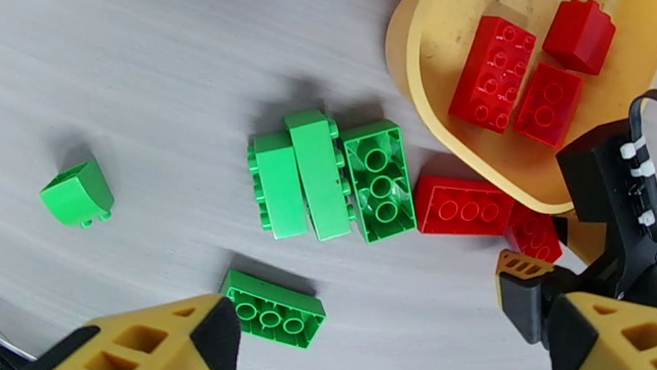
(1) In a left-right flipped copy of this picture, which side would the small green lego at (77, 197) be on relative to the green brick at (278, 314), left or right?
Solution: Right
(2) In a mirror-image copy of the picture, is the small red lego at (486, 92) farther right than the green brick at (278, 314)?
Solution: No
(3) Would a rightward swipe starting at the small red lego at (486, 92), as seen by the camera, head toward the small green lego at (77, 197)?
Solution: No
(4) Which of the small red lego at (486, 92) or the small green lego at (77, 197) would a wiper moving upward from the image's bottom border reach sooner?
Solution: The small green lego
